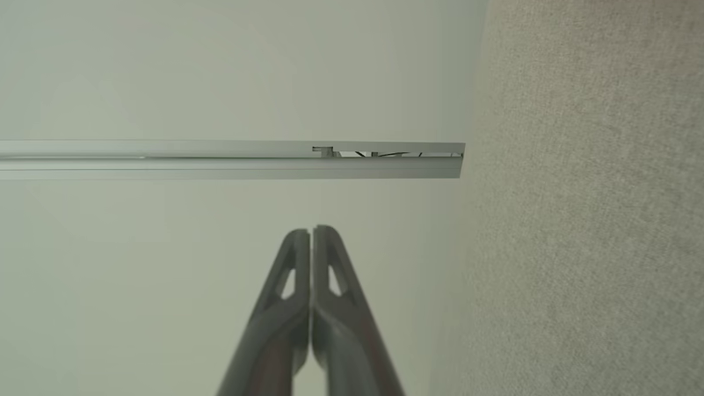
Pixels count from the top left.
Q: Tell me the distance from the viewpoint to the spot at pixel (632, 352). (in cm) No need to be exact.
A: Estimated at 24 centimetres.
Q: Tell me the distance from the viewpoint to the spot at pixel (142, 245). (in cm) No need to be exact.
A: Estimated at 74 centimetres.
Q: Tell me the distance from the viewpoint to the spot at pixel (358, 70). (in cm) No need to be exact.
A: Estimated at 66 centimetres.
